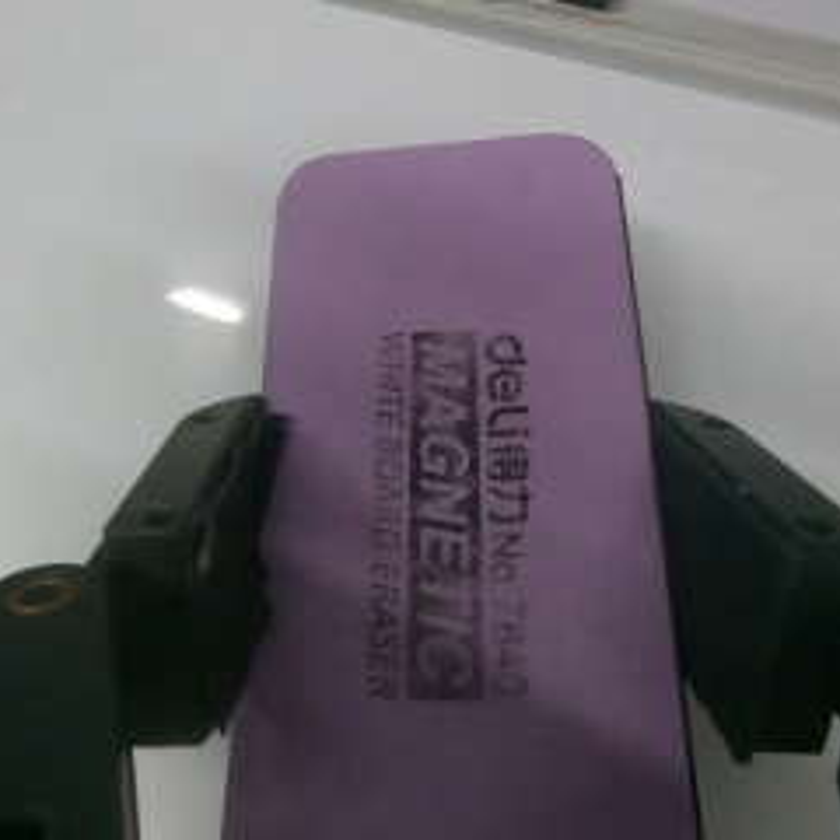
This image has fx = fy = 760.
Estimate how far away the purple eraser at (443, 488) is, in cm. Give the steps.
Physical size ~ 4.2 cm
Edge pixels: (274, 488), (652, 488)
Size in pixels = 652 - 274 = 378 px
Distance = focal length * physical size / size in pixels = 760 * 4.2 / 378 = 8.4 cm
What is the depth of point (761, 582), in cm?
6.9
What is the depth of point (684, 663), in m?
0.082
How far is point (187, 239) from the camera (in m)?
0.150
